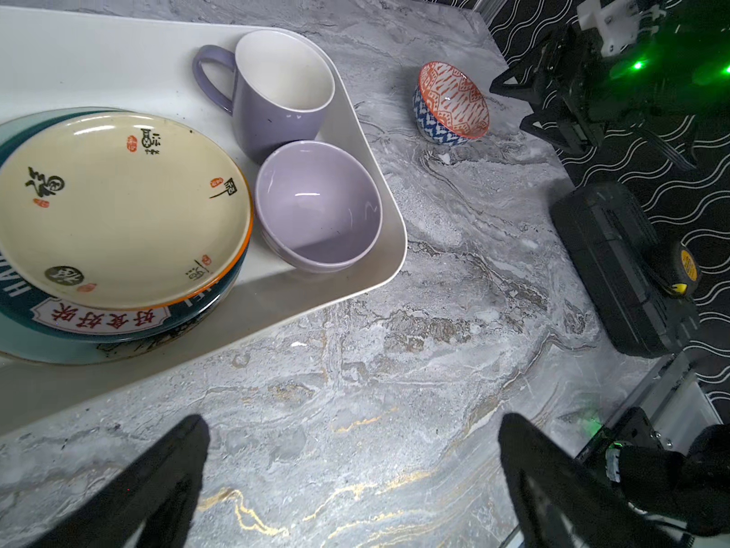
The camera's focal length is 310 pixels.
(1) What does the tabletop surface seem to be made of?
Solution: Marble or a marble-look material
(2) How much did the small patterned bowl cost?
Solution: I can't tell its price from a photo.
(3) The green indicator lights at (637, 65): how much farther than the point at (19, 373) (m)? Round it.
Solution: Estimated 0.08 metres.
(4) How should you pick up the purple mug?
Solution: Gently, by its handle or rim
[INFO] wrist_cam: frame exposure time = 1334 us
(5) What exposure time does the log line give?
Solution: 1334 us
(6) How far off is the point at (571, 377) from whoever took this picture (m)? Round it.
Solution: Close to 0.43 metres.
